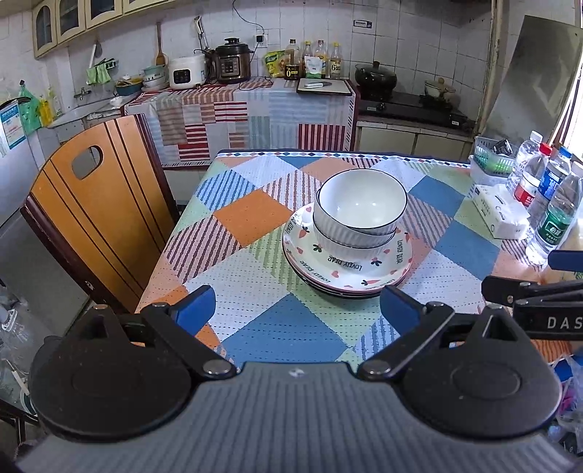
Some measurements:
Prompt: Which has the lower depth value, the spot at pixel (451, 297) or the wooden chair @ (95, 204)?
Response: The spot at pixel (451, 297) is nearer.

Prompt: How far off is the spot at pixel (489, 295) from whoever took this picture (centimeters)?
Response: The spot at pixel (489, 295) sits about 15 cm away.

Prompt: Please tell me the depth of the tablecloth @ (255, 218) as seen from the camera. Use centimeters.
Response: Around 51 cm.

